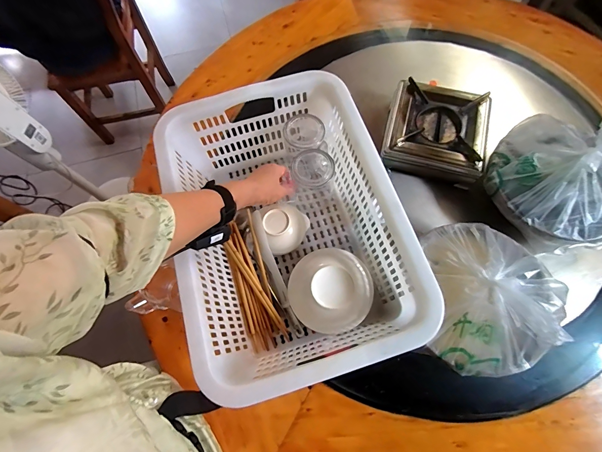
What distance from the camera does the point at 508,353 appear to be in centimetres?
49.1

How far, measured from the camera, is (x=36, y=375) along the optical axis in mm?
201

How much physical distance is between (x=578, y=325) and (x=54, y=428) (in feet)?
2.634

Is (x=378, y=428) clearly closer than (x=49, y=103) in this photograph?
Yes

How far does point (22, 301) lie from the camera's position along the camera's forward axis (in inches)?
8.22

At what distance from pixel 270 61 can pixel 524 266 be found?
31.70 inches

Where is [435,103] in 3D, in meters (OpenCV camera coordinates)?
(0.294, -0.268, 0.691)

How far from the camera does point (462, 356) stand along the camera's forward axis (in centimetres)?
49.5

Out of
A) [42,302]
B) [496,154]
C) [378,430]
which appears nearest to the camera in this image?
[42,302]

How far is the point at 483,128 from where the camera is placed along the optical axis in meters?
0.670

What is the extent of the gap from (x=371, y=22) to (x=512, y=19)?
0.425 m

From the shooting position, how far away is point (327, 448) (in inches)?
22.48

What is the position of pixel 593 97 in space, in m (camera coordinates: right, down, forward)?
(0.730, -0.320, 0.789)

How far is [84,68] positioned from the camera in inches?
50.69

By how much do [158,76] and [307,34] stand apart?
110.7cm

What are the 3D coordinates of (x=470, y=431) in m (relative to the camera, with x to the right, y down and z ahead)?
(0.307, 0.372, 0.573)

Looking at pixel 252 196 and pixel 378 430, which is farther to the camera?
pixel 378 430

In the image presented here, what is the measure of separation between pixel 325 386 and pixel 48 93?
2243mm

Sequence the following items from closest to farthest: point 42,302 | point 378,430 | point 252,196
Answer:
point 42,302
point 252,196
point 378,430

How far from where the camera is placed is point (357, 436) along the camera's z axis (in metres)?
0.575

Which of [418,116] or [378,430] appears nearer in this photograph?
[378,430]

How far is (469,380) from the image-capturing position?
576 millimetres

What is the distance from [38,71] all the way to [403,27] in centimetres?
209.2
